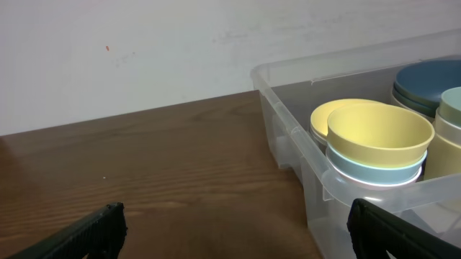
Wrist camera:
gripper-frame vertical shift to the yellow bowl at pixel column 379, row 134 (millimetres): down: 23
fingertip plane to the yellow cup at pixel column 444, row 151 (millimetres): 121
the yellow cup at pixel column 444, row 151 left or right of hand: right
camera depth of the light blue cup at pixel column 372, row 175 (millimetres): 181
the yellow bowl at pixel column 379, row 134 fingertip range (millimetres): 179
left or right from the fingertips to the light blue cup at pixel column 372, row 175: right
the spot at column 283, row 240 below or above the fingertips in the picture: below
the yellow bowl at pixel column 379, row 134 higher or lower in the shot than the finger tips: higher
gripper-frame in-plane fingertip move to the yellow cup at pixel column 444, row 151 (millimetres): right: 205, down: 45
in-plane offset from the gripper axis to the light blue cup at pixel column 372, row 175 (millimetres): right: 110, down: 39
